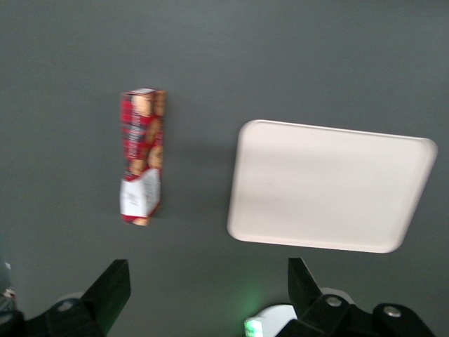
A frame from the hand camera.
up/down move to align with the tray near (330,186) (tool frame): 3.1cm down
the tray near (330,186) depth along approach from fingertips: 33.8cm
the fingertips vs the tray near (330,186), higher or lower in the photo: lower
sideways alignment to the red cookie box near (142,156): 11.7cm to the left
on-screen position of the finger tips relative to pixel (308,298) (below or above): above
